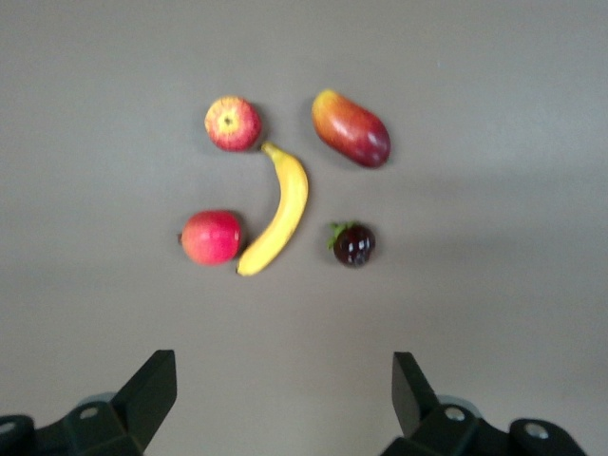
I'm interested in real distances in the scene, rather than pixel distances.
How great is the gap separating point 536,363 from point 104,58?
30.54 inches

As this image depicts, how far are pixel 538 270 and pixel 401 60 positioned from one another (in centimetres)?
35.5

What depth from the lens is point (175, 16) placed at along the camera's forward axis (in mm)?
499

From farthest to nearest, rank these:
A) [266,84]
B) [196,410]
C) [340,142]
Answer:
[196,410] > [266,84] > [340,142]

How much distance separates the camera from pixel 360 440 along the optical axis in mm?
596

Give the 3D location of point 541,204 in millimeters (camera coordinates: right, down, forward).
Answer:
(328, -38, 513)

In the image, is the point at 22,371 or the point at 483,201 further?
the point at 22,371

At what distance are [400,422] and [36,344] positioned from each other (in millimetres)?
676

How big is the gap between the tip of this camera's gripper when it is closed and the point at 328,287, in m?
0.392

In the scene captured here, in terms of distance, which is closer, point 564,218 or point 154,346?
point 564,218

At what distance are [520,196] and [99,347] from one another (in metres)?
0.685

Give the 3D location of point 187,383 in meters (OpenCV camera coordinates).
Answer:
(-0.195, 0.246, 0.596)

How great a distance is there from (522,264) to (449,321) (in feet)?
0.433

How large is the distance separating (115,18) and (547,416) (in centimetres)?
86.8

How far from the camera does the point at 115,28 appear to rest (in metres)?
0.506

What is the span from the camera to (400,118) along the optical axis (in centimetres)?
50.5

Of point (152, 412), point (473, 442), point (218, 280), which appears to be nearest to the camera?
point (473, 442)

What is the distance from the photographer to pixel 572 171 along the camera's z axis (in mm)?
502

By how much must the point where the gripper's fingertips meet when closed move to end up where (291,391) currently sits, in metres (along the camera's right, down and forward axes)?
(-0.015, 0.194, 0.424)

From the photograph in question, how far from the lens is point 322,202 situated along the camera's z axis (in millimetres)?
532

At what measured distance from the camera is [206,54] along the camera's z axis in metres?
0.506

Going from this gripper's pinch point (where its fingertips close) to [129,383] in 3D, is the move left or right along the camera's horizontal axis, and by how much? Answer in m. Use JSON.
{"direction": "left", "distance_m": 0.049}

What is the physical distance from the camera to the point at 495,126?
498 millimetres

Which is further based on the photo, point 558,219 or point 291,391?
point 291,391

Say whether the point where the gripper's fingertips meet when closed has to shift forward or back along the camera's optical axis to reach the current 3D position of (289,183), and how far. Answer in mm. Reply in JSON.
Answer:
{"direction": "forward", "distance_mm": 333}

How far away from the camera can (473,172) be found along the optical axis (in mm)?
511

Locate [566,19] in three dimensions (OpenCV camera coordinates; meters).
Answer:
(0.334, -0.274, 0.471)
